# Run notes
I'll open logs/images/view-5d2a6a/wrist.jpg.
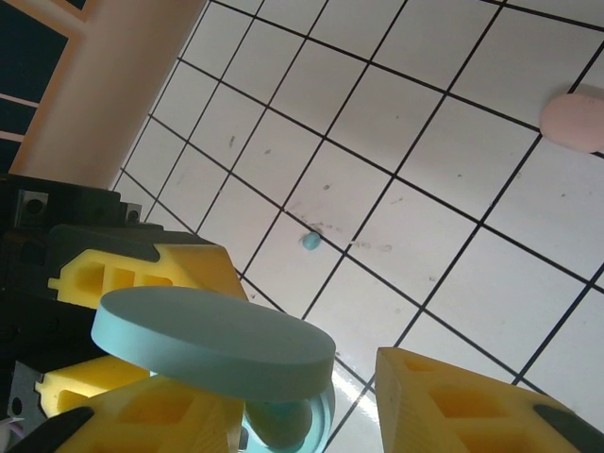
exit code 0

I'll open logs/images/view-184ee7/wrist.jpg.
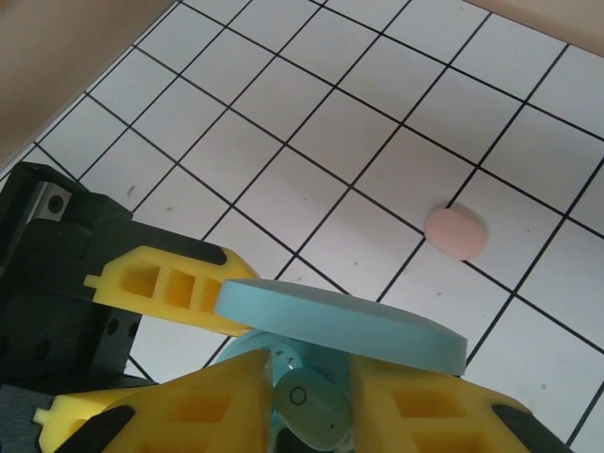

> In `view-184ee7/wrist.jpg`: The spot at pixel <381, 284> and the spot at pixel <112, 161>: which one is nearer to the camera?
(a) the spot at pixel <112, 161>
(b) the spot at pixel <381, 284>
b
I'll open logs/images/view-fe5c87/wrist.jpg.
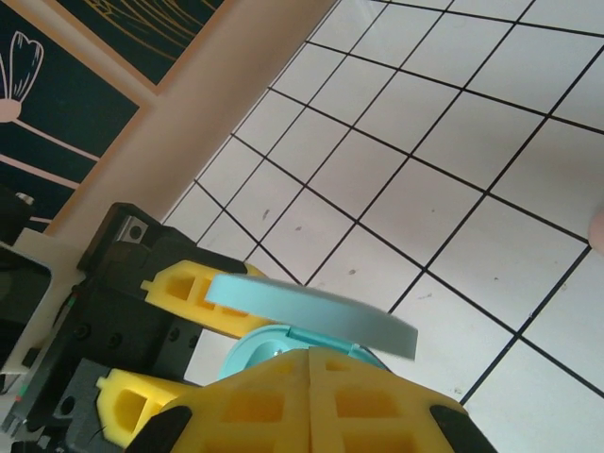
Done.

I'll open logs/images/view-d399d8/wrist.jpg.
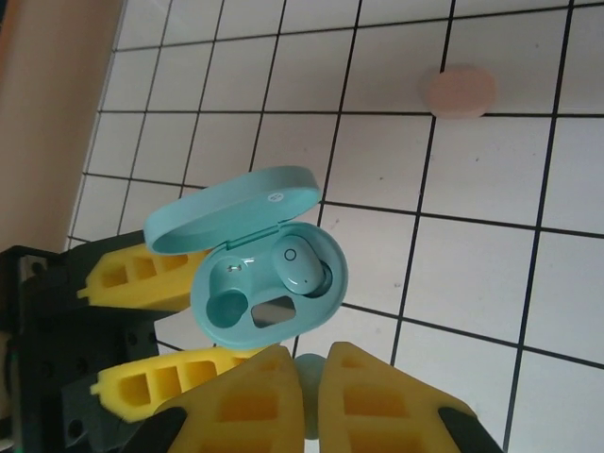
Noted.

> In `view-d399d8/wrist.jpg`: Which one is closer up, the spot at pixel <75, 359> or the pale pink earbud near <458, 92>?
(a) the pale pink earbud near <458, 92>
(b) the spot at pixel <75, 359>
b
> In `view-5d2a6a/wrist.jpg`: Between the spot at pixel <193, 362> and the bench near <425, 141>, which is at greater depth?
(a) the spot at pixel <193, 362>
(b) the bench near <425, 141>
b
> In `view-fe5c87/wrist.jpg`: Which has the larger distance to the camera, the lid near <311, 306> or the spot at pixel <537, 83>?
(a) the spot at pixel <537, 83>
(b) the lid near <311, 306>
a
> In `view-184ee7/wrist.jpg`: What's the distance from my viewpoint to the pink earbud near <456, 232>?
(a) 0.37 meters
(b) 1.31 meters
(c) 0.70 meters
a
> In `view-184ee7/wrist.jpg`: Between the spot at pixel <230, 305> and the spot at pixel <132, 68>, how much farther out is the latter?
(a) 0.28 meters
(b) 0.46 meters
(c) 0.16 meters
b
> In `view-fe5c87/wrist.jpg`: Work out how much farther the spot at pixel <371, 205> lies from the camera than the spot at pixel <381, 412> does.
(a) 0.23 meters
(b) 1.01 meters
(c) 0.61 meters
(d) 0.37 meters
d
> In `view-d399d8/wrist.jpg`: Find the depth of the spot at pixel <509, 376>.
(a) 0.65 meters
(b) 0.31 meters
b
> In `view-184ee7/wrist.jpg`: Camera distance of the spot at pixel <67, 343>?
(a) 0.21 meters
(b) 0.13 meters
b
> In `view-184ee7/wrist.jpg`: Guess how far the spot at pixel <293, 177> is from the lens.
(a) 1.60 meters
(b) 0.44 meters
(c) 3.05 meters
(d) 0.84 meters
b
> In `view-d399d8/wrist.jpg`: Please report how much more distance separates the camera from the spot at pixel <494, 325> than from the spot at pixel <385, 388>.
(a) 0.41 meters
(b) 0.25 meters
b
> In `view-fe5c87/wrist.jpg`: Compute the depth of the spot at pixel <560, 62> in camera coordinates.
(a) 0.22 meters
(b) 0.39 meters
b
